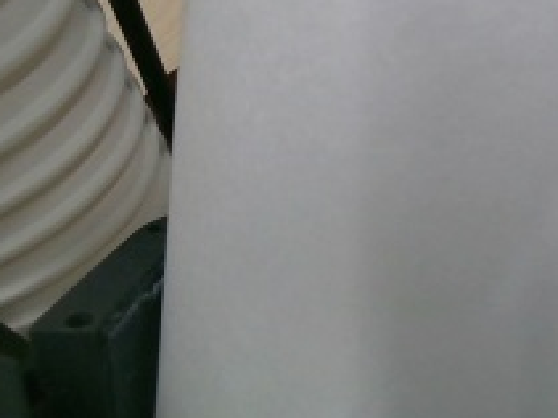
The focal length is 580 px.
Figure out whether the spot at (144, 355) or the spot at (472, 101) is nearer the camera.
The spot at (472, 101), I think.
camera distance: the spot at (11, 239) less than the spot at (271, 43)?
no
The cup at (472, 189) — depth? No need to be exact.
Maybe 48 millimeters.
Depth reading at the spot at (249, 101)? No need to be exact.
It's about 57 millimeters away.
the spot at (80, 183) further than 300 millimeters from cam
no
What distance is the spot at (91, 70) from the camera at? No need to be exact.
138 millimeters or so.
